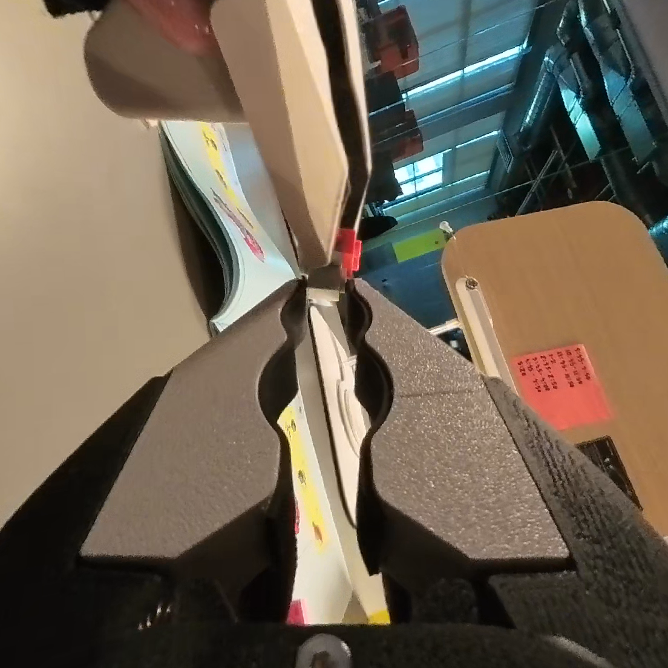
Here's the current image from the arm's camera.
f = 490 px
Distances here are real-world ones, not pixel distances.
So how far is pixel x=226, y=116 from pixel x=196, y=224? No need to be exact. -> Just about 18 cm.
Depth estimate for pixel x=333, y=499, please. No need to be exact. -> About 39 cm from the camera.
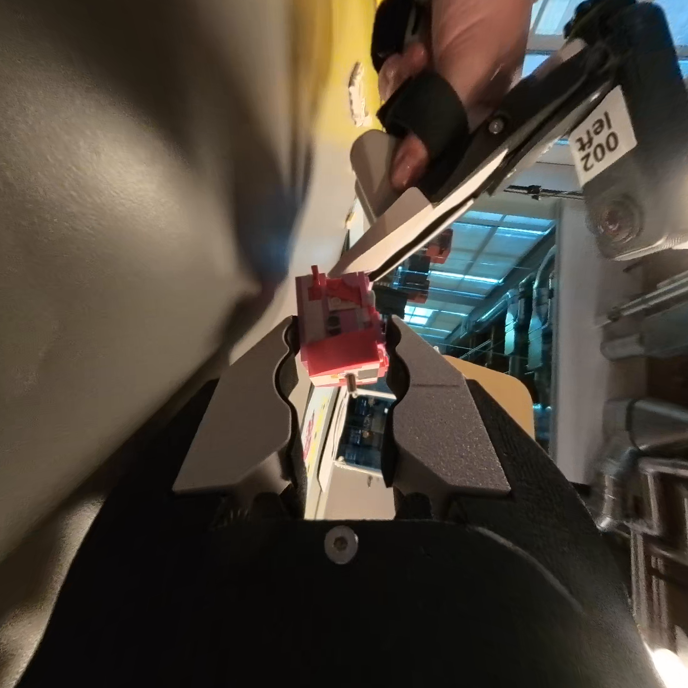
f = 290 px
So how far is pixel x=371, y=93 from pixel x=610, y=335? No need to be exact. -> Just about 353 cm.
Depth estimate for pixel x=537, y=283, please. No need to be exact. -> About 387 cm from the camera.
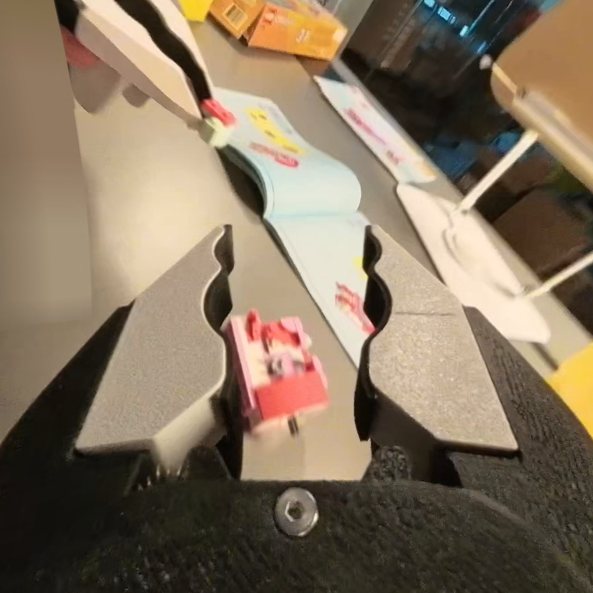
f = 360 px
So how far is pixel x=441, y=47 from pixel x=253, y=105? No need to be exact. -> Just about 444 cm.
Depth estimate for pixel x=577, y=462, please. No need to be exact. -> About 6 cm from the camera.
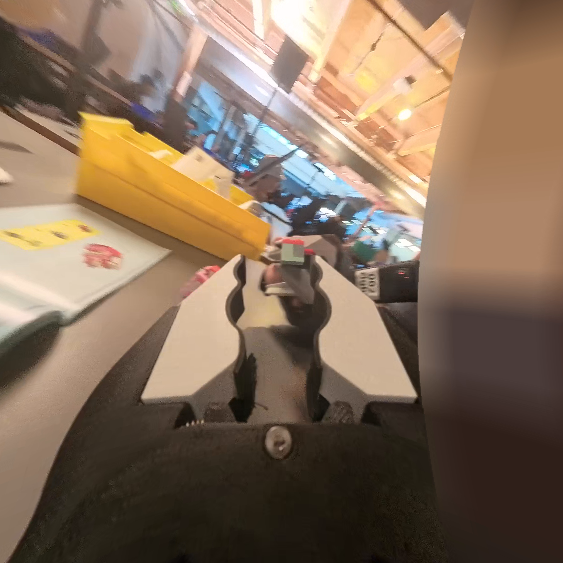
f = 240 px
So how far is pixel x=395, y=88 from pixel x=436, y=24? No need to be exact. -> Just about 87 cm.
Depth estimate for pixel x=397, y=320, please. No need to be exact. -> About 30 cm from the camera.
